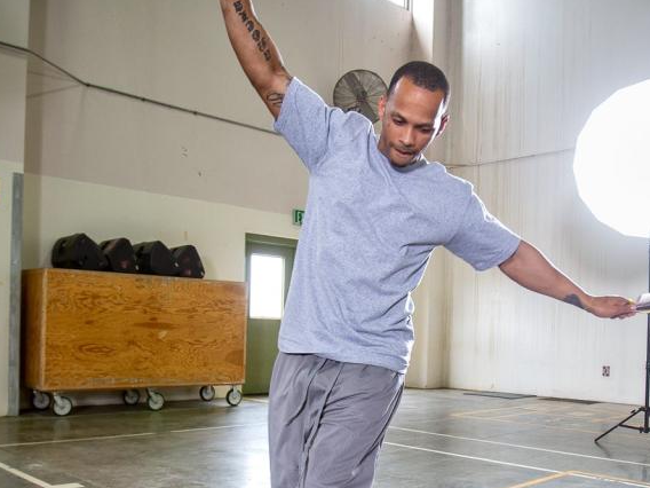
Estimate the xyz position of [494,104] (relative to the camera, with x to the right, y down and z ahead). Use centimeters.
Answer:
(266, -216, 1087)

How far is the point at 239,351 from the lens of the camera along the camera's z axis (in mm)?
8129

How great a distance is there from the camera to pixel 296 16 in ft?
32.9

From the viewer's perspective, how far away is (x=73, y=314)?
6.90 metres

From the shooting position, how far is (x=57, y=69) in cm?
780

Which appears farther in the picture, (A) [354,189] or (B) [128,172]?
(B) [128,172]

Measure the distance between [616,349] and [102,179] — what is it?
6657 mm

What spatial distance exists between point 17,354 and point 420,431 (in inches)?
152

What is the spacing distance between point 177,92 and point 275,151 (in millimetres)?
1542

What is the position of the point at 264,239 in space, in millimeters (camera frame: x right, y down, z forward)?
(-785, -42, 9457)

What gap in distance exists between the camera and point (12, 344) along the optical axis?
681cm

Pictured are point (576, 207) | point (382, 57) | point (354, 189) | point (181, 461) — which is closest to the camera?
point (354, 189)

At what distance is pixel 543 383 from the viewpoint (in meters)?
9.65

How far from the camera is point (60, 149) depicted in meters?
7.75

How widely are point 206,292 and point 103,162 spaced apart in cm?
183

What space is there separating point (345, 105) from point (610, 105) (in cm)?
518

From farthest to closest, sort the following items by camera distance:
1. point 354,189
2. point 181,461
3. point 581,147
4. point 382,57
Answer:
1. point 382,57
2. point 581,147
3. point 181,461
4. point 354,189

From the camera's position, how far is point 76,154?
25.8 ft

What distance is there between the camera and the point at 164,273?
7640 millimetres

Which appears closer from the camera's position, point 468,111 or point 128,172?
point 128,172

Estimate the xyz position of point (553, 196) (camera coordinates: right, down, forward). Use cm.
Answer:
(327, -68, 980)

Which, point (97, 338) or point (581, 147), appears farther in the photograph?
point (97, 338)

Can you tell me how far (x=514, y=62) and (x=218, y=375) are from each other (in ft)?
21.3
